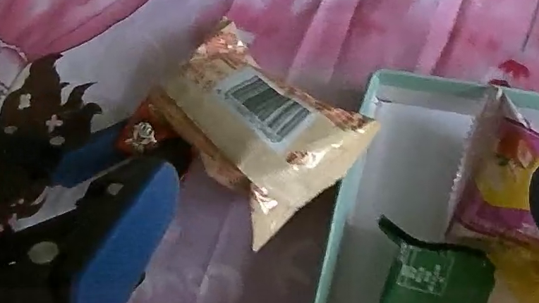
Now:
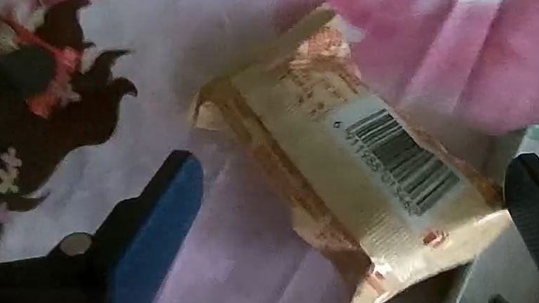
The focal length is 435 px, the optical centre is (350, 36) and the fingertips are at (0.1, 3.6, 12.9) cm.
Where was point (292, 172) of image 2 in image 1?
[197, 132]
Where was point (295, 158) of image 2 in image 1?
[196, 121]
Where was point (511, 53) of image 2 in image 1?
[374, 26]
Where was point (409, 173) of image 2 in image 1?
[270, 113]
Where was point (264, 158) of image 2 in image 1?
[182, 129]
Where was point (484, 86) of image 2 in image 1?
[353, 56]
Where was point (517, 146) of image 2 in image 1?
[367, 89]
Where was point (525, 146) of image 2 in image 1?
[376, 90]
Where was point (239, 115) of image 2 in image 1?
[164, 104]
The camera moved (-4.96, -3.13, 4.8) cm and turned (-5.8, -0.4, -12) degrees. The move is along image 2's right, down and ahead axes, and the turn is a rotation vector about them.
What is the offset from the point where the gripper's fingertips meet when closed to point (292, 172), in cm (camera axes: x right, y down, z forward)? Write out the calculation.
In image 1: (197, 132)
Lens distortion: significant, but it mostly cancels in the depth
Without the rotation = (197, 132) rotated by (5.8, 0.4, 12) degrees = (191, 54)
Disparity in y = 54 − 172 = -118 px
Pixels from centre = 54 − 36 = 18 px
Depth = (focal length × move down − pixels from centre × move ahead) ÷ disparity = (435 × (-3.13) − 18 × 4.8) ÷ (-118) = (-1361.55 − 86.4) ÷ (-118) = -1447.95 ÷ (-118) = 12.3 cm
Right of the camera ≈ -1.7 cm
Down from the camera ≈ 4.0 cm
Offset = (right, down, depth) − fingertips = (-1.7, 4.0, 12.3) − (0.1, 3.6, 12.9) = (-1.8, 0.4, -0.6) cm
If I closed now, would that point be between the fingertips? yes
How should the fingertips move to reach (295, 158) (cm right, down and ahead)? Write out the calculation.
In image 1: (196, 121)
Lens distortion: small
Without the rotation = (196, 121) rotated by (5.8, 0.4, 12) degrees = (191, 43)
Disparity in y = 43 − 158 = -115 px
Pixels from centre = 43 − 36 = 7 px
Depth = (focal length × move down − pixels from centre × move ahead) ÷ disparity = (435 × (-3.13) − 7 × 4.8) ÷ (-115) = (-1361.55 − 33.6) ÷ (-115) = -1395.15 ÷ (-115) = 12.1 cm
Right of the camera = (x − centre x) × depth ÷ focal length = (295 − 350) × 12.1 ÷ 435 = -1.5 cm
Down from the camera = (y − centre y) × depth ÷ focal length = (158 − 36) × 12.1 ÷ 435 = 3.4 cm
Offset = (right, down, depth) − fingertips = (-1.5, 3.4, 12.1) − (0.1, 3.6, 12.9) = (-1.6, -0.2, -0.8) cm
If I closed now, would that point be between the fingertips? yes
